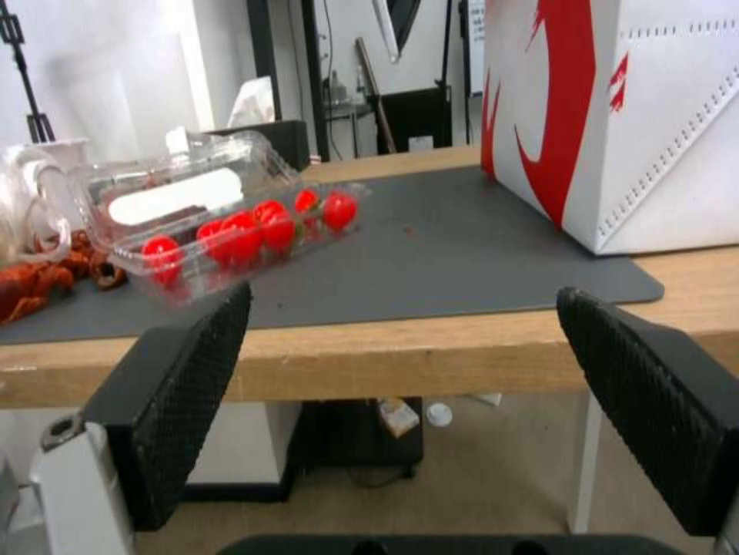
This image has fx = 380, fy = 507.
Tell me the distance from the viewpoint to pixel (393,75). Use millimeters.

2620 mm

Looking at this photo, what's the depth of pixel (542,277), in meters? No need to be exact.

0.23 m

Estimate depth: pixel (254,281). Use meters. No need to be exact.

0.28 m

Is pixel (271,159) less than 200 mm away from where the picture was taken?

nope

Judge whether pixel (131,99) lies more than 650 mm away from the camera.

yep

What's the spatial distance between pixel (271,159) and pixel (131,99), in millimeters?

578 mm

